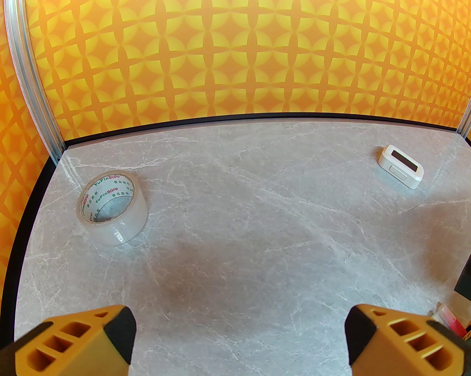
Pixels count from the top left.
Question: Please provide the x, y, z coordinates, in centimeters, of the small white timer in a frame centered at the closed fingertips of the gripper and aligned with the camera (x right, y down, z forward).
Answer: (27.8, -10.8, 25.8)

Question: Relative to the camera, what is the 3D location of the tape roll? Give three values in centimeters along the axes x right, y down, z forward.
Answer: (-17.6, 1.3, 32.3)

